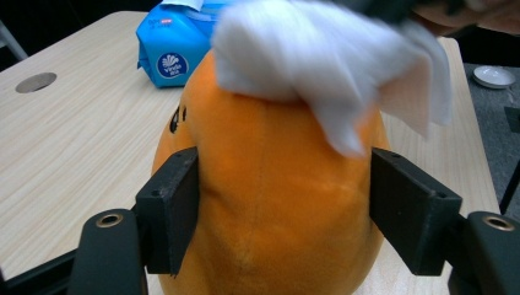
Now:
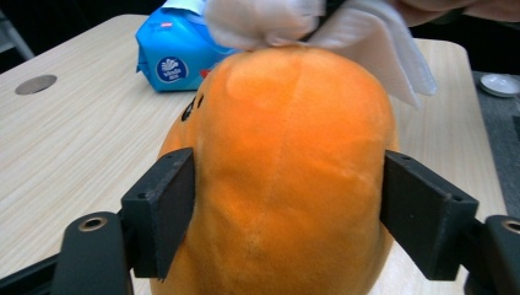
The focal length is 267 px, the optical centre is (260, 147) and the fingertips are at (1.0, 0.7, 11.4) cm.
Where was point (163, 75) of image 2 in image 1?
[164, 71]
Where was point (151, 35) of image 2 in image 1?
[151, 31]
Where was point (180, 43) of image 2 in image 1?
[180, 39]
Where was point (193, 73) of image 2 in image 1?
[193, 68]
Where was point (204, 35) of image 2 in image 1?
[203, 31]
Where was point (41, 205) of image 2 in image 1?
[50, 200]
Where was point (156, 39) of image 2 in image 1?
[156, 36]
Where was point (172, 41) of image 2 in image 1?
[172, 37]
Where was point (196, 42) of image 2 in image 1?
[196, 38]
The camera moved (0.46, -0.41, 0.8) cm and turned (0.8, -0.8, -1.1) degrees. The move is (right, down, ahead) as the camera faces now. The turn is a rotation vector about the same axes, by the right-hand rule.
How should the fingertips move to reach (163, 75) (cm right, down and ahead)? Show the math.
Match in image 1: (164, 71)
Lens distortion: small
Corrected for the turn = (164, 71) rotated by (-0.8, 0.8, 1.1) degrees = (170, 74)
Shift in x = 170 − 163 = 7 px, too small to triangulate
Depth ≈ 29.2 cm
Right of the camera = (x − centre x) × depth / focal length = (163 − 260) × 29.2 / 267 = -10.6 cm
Down from the camera = (y − centre y) × depth / focal length = (75 − 147) × 29.2 / 267 = -7.9 cm
From the fingertips = (right, down, depth) − fingertips = (-10.6, -7.9, 29.2) − (1.0, 0.7, 11.4) = (-11.6, -8.6, 17.8) cm
Is that point where the fingertips would close? no
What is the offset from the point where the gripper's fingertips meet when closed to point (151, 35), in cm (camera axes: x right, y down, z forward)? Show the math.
Match in image 1: (151, 31)
Lens distortion: small
Corrected for the turn = (151, 31) rotated by (-0.8, 0.8, 1.1) degrees = (158, 34)
Shift in x = 158 − 151 = 7 px, too small to triangulate
Depth ≈ 27.5 cm
Right of the camera ≈ -11.3 cm
Down from the camera ≈ -11.7 cm
From the fingertips = (right, down, depth) − fingertips = (-11.3, -11.7, 27.5) − (1.0, 0.7, 11.4) = (-12.3, -12.4, 16.1) cm
Is that point where the fingertips would close? no
